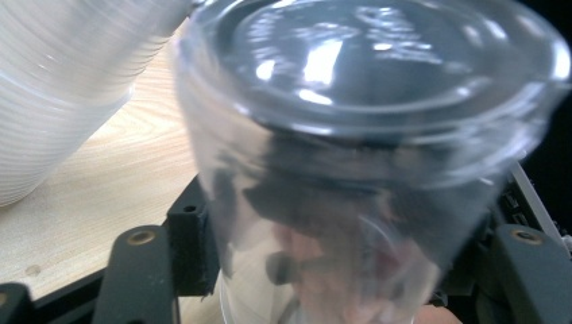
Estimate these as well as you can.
[request] I need to know if the surface at (151, 141) is closer than 0.5 meters to the camera. Yes or no?
[reply] Yes
[request] Next, the distance between the surface at (155, 189) and the surface at (31, 184). [m] Tell me briefly.
[reply] Close to 0.103 meters.
[request] which is deeper the surface at (155, 189) or the surface at (95, 57)
Answer in a sentence.
[reply] I think the surface at (155, 189).
[request] hey which is further back, the surface at (140, 149) or the surface at (57, 227)
Answer in a sentence.
[reply] The surface at (140, 149) lies farther out.
[request] Is the camera more than 0.39 meters away from the surface at (31, 184)? Yes or no?
[reply] No
[request] Find out if the surface at (61, 240) is farther than 0.14 meters from the camera
Yes or no?
[reply] Yes
